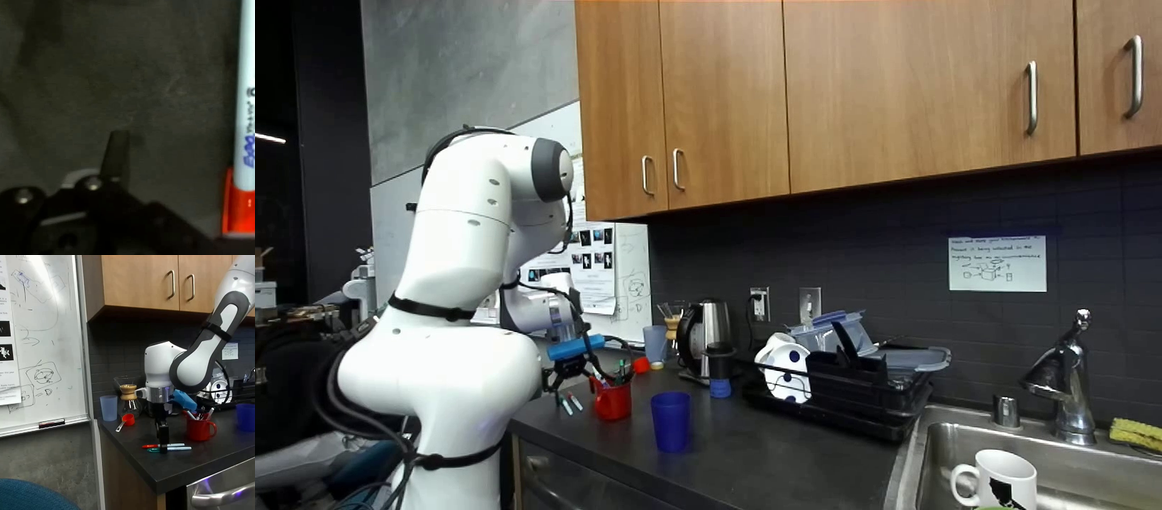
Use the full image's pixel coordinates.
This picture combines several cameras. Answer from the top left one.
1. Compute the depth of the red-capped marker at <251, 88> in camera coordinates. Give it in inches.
5.6in
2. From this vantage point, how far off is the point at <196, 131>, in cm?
16.4cm
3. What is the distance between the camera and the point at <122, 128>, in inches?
6.7in
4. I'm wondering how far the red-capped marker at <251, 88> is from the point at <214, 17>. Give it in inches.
1.2in
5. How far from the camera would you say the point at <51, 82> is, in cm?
16.9cm
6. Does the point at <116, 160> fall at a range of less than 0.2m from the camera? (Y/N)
Y
